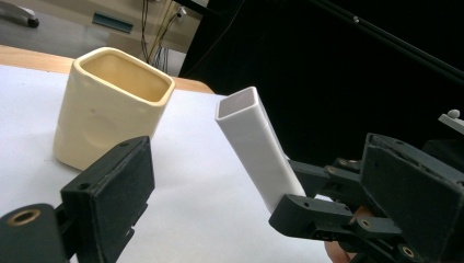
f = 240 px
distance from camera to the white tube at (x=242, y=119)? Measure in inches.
Around 4.0in.
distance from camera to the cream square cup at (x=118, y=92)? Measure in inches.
Around 7.7in.
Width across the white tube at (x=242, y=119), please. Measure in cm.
Approximately 2.0cm.
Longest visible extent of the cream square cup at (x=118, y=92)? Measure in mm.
129mm, roughly.
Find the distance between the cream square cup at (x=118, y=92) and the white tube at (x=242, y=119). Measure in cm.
That's roughly 13.9cm.
